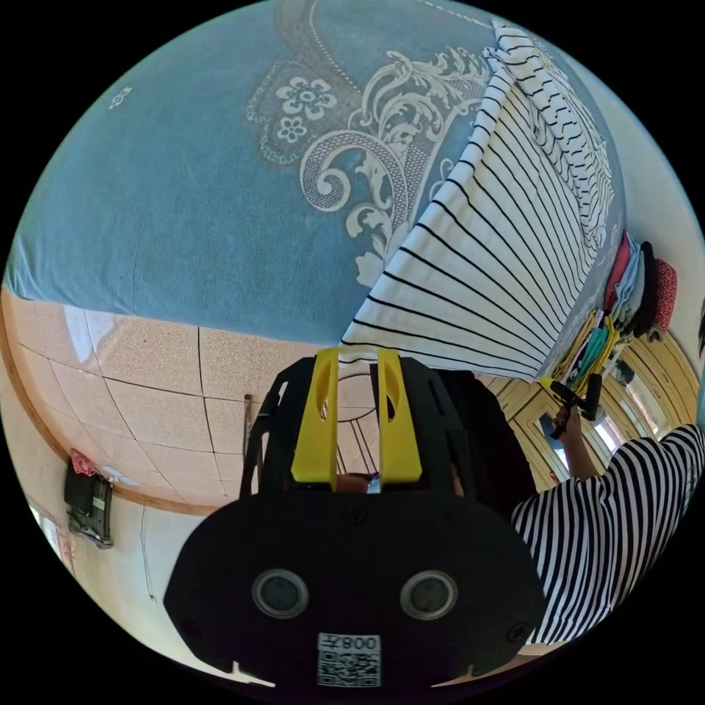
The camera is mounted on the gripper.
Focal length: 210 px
1. How far apart, point to point, are the spot at (384, 259) and the spot at (433, 249), in cm?
5.0
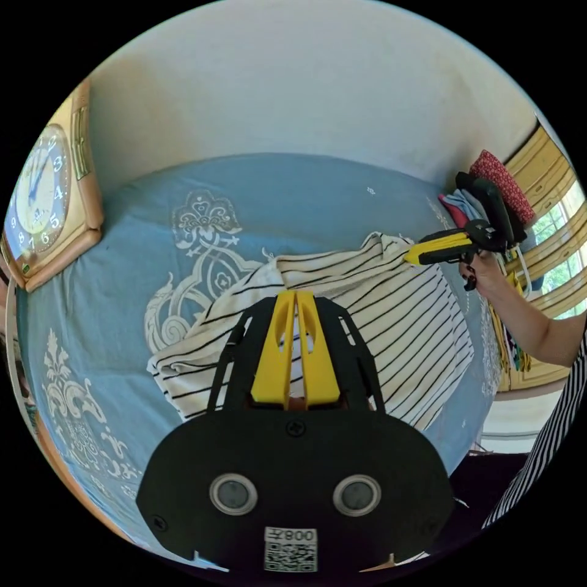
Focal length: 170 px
2. How far apart, point to point, are the spot at (296, 263) and the spot at (428, 402), in cm?
37.0
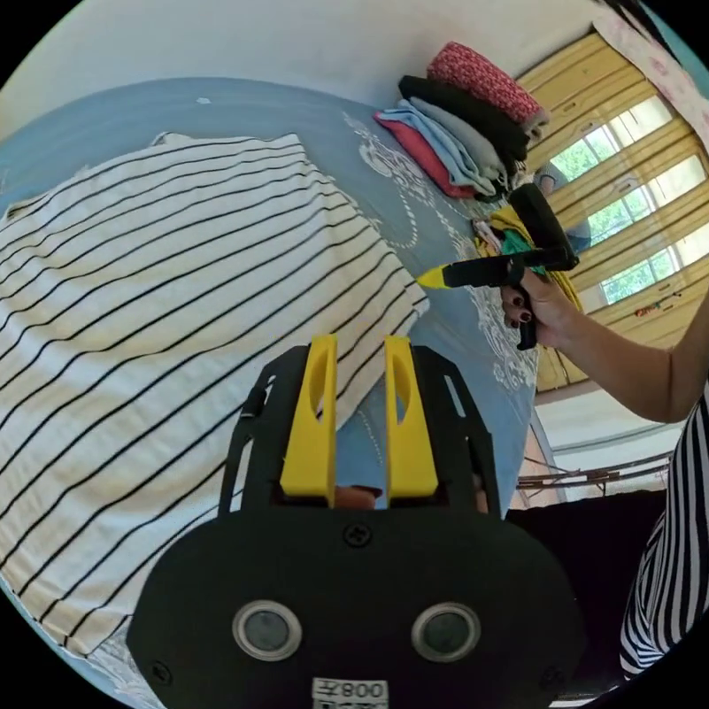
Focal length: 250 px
3. How far apart, point to point, are the spot at (445, 238) and the spot at (576, 415), in cm?
202.9
